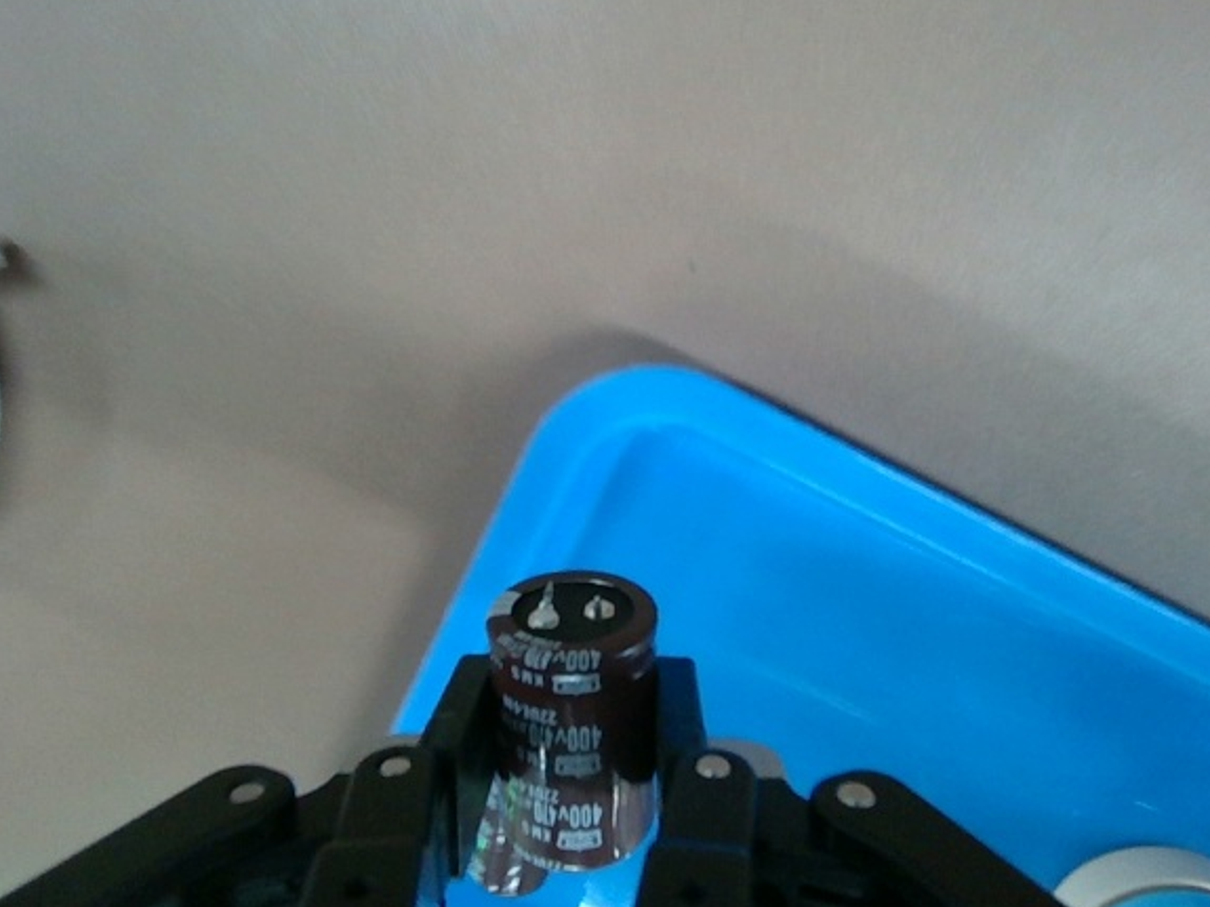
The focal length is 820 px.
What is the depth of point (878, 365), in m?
0.226
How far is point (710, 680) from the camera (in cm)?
26.1
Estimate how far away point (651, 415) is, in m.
0.211
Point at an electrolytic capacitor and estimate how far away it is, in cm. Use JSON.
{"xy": [569, 720], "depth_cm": 13.5}
